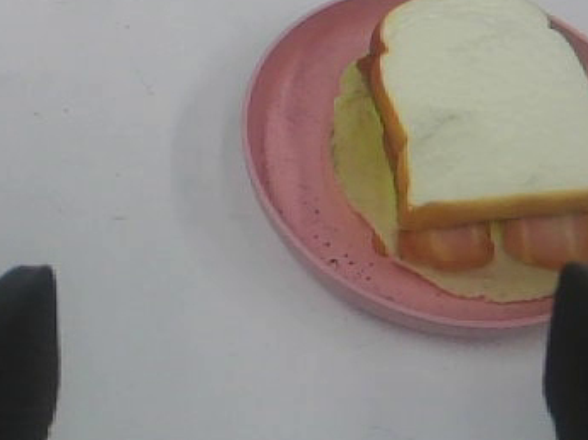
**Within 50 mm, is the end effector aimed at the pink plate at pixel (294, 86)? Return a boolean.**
false

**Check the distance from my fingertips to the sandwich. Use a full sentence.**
The sandwich lies roughly 268 mm from the fingertips.

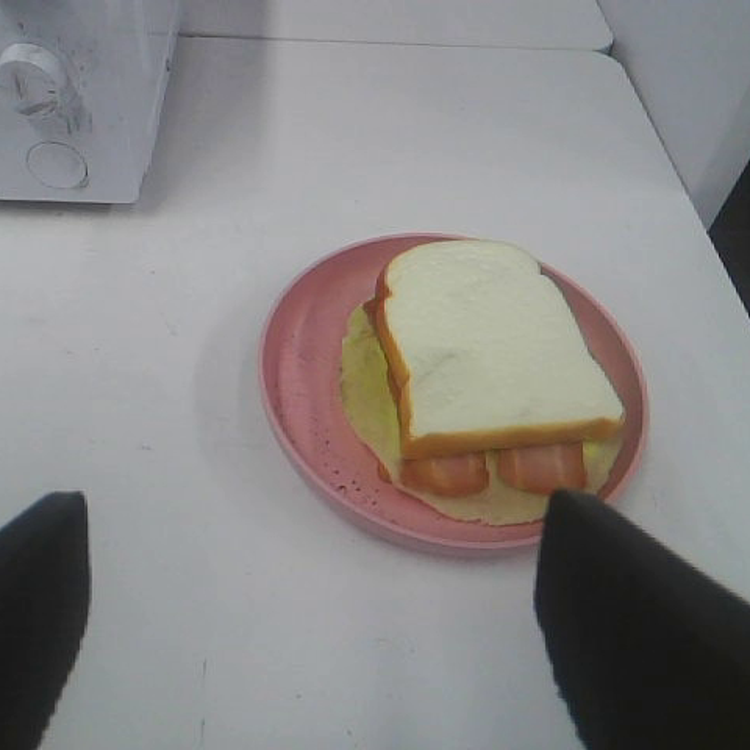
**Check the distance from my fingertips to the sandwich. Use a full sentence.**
The sandwich lies roughly 268 mm from the fingertips.

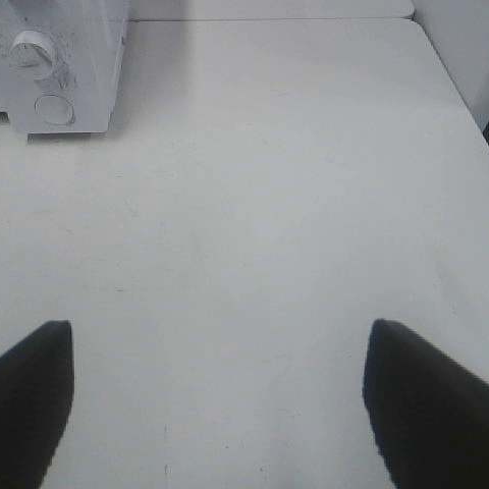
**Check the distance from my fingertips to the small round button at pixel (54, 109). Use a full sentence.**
The small round button at pixel (54, 109) lies roughly 425 mm from the fingertips.

